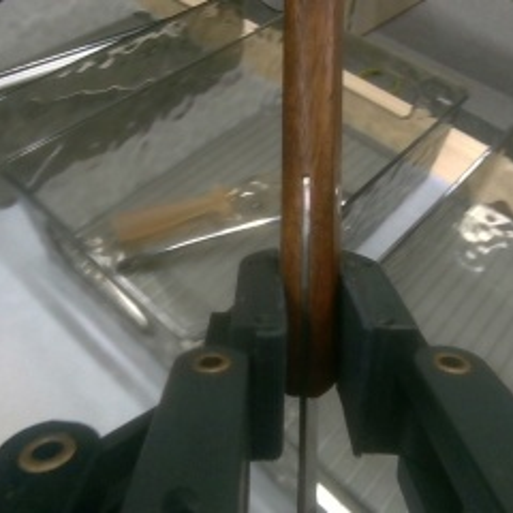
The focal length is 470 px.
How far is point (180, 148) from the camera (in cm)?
35.5
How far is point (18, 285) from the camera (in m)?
0.29
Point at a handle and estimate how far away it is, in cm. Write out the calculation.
Location: (146, 223)
Edge pixels: (117, 231), (230, 199)
Apparent size = √((230 − 117)² + (231 − 199)²) = 117 px
True size ≈ 7.9 cm
Depth = focal length × true size ÷ apparent size = 470 × 7.9 ÷ 117 = 31.7 cm
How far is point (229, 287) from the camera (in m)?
0.30
